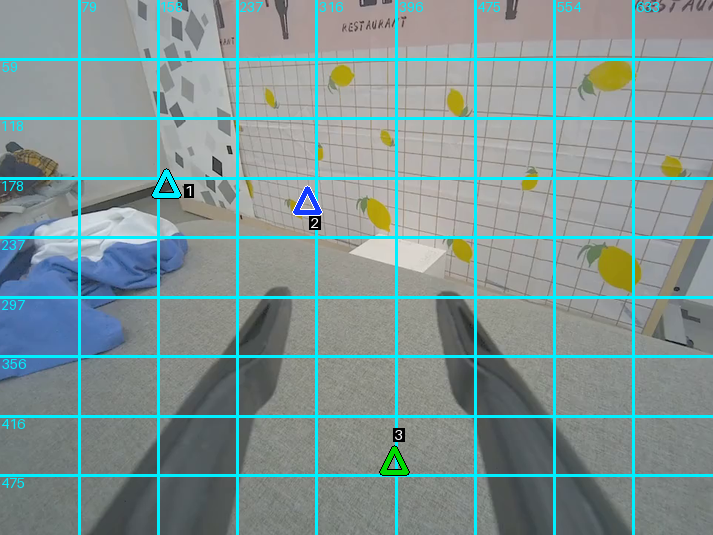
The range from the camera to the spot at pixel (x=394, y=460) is twenty-four centimetres.
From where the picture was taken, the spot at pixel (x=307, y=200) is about one hundred twenty-two centimetres away.
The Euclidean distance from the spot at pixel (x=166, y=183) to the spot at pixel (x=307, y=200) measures one hundred twenty-eight centimetres.
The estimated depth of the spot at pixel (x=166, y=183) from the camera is two hundred seven centimetres.
